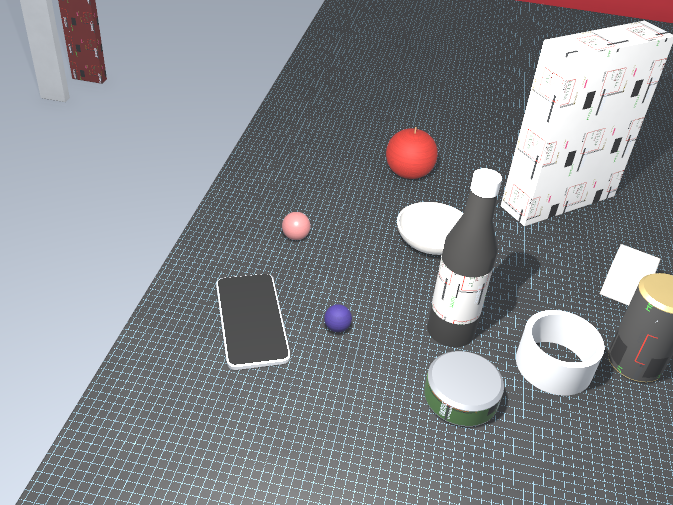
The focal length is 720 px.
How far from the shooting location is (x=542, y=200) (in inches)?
41.68

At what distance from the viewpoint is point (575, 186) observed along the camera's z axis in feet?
3.545

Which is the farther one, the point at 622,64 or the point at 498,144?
the point at 498,144

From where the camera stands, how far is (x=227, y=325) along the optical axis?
2.855 feet

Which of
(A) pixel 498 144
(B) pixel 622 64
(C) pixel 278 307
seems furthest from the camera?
(A) pixel 498 144

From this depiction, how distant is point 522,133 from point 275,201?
37.4 cm

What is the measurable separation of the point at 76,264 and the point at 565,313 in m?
1.656

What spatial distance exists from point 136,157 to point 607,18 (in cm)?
164.3

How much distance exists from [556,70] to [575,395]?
1.365 ft

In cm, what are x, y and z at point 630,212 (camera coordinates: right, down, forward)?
(46.2, -6.3, 112.4)

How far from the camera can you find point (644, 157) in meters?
1.256

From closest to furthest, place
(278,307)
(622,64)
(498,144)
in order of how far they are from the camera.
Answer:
(278,307), (622,64), (498,144)

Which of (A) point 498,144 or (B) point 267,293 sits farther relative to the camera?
(A) point 498,144

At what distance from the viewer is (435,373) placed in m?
0.799

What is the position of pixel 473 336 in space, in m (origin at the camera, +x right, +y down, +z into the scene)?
(0.169, 0.103, 0.886)

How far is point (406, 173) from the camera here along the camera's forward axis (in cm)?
112.1

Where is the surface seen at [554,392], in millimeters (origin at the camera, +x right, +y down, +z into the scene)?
(252, 162, 830)

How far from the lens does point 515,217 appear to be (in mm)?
1088

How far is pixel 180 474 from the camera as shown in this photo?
2.370ft

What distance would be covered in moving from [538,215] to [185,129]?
6.421 ft

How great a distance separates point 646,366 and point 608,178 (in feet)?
1.246

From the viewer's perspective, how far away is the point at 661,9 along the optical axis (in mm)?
1747
